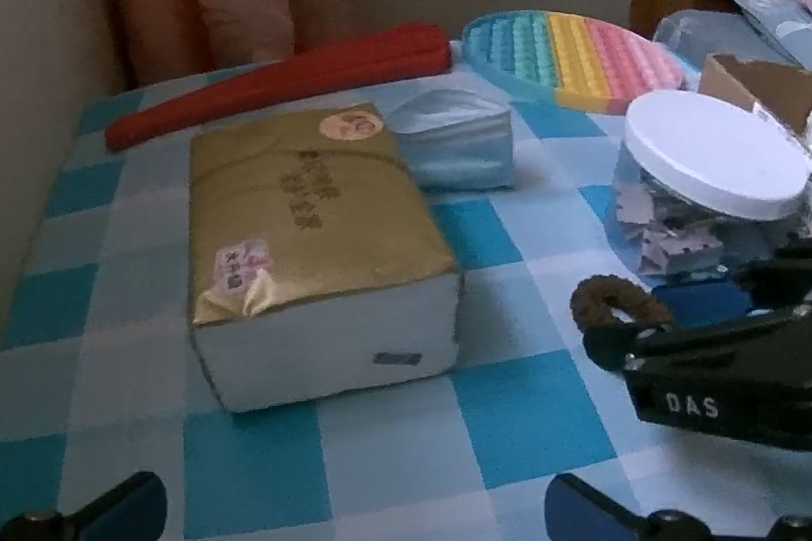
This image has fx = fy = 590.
Input: Measured horizontally, which side edge of the photo is a shorter distance from the rainbow pop-it disc: right or left? Format: JSON
Output: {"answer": "right"}
Input: To touch the blue face mask and then the rainbow pop-it disc, should the gripper travel to the right or left? Format: JSON
Output: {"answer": "right"}
Input: Sweeping across the picture rightward, which of the white-lidded jar or the blue face mask gets touched last? Format: JSON
Output: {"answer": "the white-lidded jar"}
Input: Suppose a cable pulls the white-lidded jar and the rainbow pop-it disc toward the lens at the same speed. Does the white-lidded jar arrive first? Format: JSON
Output: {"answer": "yes"}
Input: To push the white-lidded jar aside, should the gripper travel along the right or left part of the frame? Format: JSON
Output: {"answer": "right"}
